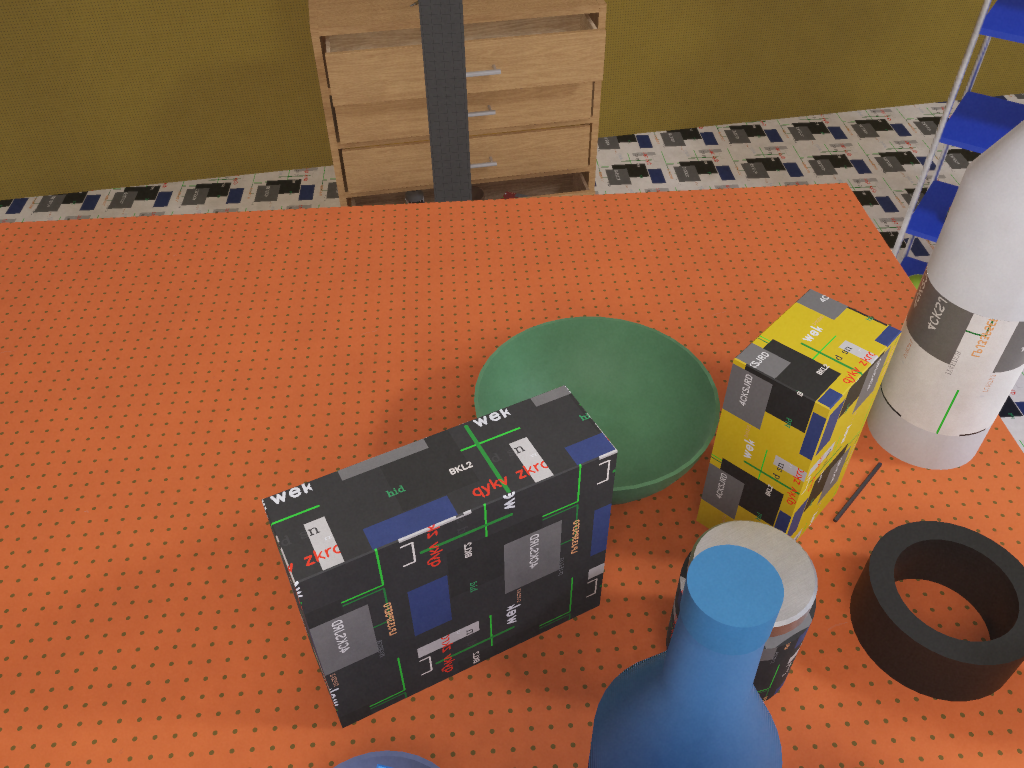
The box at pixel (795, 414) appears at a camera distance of 20.8 inches.
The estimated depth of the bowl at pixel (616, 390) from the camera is 29.1 inches.
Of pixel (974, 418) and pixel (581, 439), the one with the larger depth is pixel (974, 418).
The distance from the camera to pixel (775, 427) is 21.5 inches.
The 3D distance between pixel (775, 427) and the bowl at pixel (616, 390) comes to 8.2 inches.
